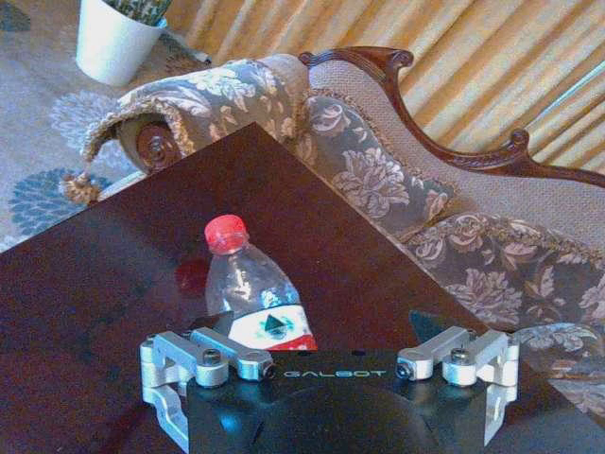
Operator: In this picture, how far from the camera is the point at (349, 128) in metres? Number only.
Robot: 1.36
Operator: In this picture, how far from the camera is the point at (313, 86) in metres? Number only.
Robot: 1.48
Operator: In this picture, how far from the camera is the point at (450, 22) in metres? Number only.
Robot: 1.77
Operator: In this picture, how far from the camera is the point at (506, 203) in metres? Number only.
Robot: 1.52
